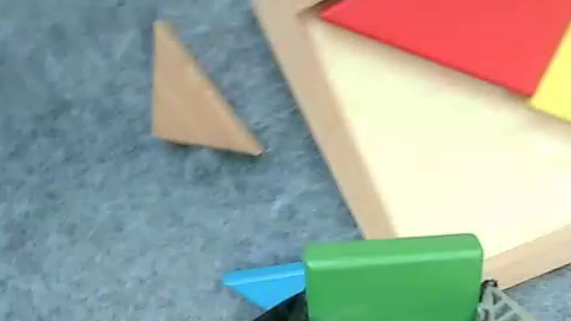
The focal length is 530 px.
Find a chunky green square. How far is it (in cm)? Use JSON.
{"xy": [393, 312], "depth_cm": 12.3}
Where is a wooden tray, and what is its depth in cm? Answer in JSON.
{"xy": [320, 124], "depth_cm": 16.4}
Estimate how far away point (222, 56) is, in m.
0.16
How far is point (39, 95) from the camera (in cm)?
17.0
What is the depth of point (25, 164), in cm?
18.0
